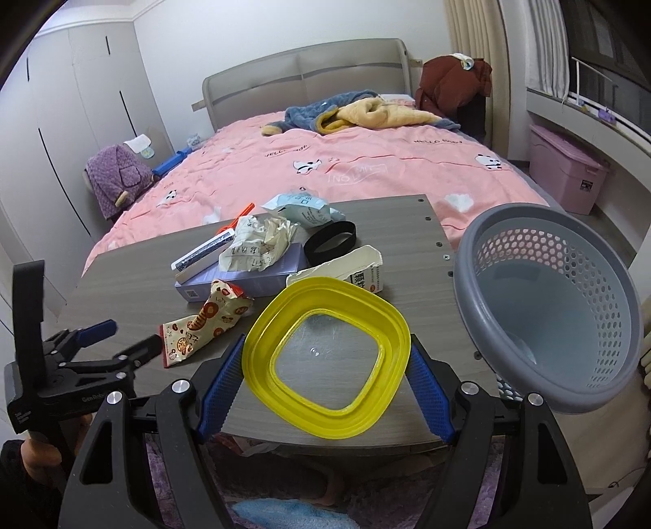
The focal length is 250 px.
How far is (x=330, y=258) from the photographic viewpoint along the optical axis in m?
0.263

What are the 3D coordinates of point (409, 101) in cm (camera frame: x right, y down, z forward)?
(59.4, -121.6, 139.8)

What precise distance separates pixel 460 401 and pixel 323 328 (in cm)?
16.0

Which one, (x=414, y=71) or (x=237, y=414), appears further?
(x=414, y=71)

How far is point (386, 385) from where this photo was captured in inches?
4.00

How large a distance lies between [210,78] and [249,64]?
1.335ft

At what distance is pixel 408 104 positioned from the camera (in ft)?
4.559

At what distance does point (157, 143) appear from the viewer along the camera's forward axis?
5.455 ft

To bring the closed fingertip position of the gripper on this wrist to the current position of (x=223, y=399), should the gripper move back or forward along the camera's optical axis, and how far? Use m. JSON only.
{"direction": "back", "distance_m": 0.053}

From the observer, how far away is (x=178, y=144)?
217.1cm

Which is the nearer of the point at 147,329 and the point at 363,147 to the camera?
the point at 147,329

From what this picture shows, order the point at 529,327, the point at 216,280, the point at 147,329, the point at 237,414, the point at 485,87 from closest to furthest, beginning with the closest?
the point at 237,414 → the point at 216,280 → the point at 147,329 → the point at 529,327 → the point at 485,87

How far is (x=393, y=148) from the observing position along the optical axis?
0.584m

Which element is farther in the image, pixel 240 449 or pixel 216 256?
pixel 240 449

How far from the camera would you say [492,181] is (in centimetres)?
48.6

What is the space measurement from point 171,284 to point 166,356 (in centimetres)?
12.6

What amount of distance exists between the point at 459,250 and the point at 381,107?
0.986 meters

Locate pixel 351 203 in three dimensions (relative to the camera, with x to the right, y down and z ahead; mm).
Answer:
(37, -101, 352)

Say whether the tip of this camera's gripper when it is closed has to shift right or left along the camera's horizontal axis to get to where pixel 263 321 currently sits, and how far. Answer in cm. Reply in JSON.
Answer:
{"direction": "left", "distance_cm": 3.1}

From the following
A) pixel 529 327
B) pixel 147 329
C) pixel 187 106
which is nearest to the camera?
pixel 147 329

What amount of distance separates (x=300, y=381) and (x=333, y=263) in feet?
0.341

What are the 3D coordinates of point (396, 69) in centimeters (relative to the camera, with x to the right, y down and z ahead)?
(61.3, -175.2, 156.3)

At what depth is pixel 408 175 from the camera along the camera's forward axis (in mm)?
503

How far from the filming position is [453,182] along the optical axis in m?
0.483

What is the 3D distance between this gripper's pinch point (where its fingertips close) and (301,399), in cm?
3.6

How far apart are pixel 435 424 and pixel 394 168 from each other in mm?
551

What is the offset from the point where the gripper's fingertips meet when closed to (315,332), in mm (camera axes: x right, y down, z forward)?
(-10, 16, 86)
